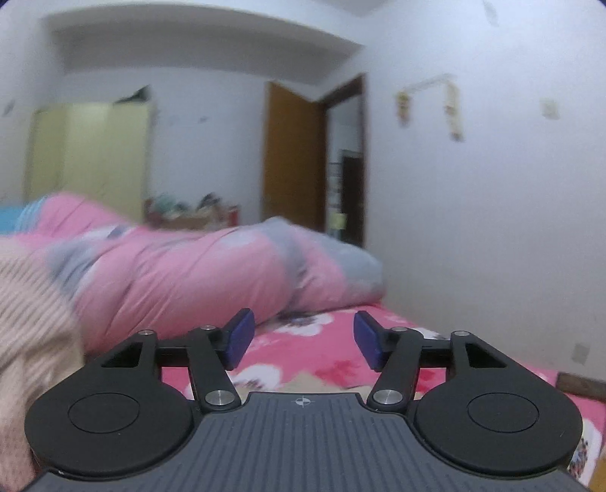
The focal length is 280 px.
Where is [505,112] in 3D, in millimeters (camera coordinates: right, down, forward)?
(1034, -704, 1058)

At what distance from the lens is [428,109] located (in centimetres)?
153.2

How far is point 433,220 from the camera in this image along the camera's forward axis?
160.5 cm

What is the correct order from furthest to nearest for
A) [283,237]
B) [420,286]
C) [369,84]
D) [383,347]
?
[369,84], [420,286], [283,237], [383,347]

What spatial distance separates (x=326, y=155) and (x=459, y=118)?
5.180 ft

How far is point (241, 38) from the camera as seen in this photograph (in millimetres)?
2060

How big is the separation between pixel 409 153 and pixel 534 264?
1094 mm

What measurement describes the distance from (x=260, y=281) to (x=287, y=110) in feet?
6.65

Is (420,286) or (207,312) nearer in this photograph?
(207,312)

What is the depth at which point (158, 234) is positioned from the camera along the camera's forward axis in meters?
0.65

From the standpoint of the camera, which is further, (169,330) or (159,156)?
(159,156)

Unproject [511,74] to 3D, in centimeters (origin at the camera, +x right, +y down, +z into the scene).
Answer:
(107.6, -90.9, 96.2)

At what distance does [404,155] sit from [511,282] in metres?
1.10

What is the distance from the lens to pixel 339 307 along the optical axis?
3.052 feet

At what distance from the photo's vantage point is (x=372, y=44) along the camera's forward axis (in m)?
1.92

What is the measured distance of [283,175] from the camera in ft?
7.73

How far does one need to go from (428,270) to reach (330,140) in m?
1.74

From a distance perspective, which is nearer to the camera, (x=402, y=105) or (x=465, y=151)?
(x=465, y=151)

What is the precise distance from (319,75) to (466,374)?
10.162 ft

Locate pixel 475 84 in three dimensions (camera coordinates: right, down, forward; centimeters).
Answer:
(96.5, -93.1, 118.5)

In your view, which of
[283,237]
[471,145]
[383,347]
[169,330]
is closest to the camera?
[383,347]

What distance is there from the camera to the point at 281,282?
74.0cm

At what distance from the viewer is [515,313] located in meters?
1.10
